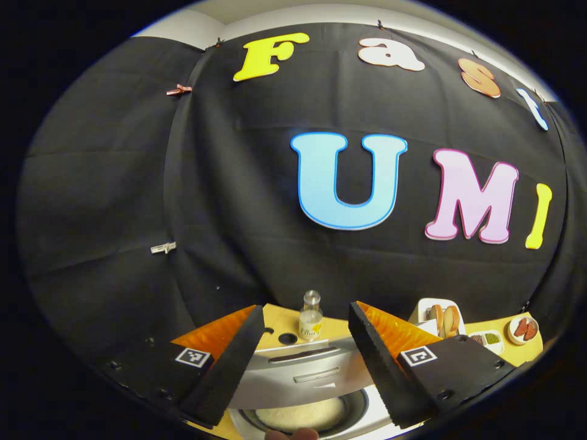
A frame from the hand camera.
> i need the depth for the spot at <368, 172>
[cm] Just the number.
47.7
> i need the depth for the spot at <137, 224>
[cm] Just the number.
54.4
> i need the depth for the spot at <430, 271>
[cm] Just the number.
46.8
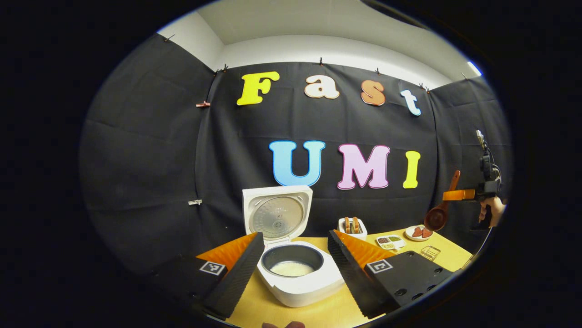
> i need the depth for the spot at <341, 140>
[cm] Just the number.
81.5
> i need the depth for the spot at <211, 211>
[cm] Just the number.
83.2
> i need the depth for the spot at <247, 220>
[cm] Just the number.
40.0
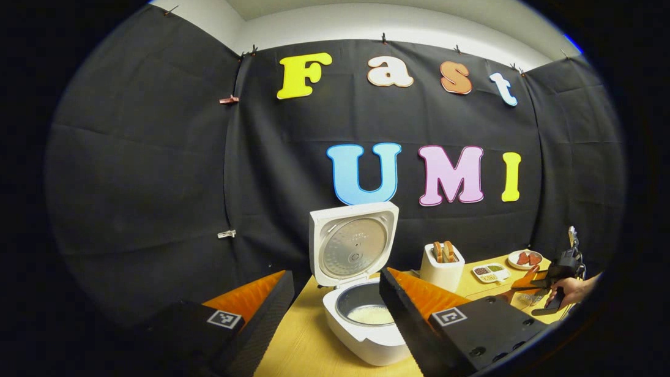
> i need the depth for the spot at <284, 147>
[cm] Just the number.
85.3
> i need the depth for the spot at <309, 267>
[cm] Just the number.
86.7
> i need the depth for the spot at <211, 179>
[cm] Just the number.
75.4
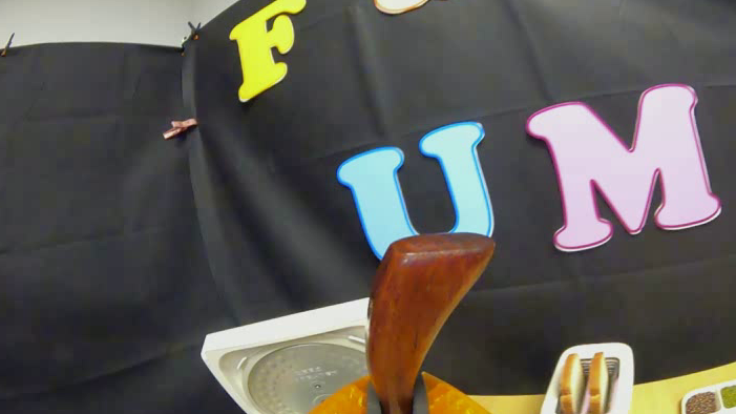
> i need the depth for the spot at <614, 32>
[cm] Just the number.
45.9
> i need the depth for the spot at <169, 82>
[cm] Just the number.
102.5
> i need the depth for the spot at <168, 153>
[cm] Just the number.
97.3
